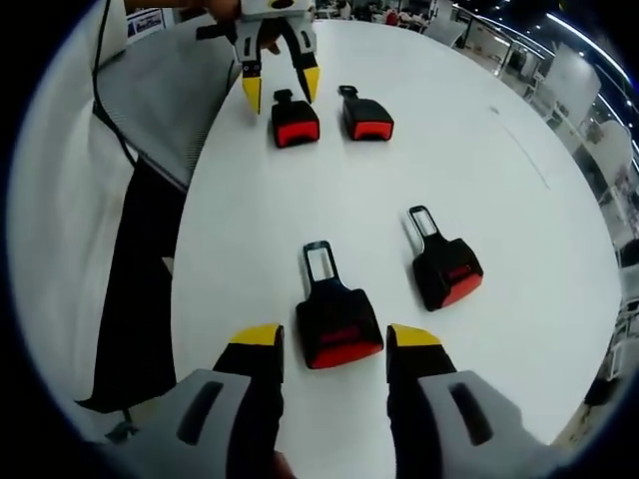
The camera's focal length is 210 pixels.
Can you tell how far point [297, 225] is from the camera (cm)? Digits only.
18.3
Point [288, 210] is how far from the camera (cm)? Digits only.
18.9
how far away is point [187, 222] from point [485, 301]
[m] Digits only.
0.304
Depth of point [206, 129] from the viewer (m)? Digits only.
0.267
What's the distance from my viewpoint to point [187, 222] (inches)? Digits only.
7.0
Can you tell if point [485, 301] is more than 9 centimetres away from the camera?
yes
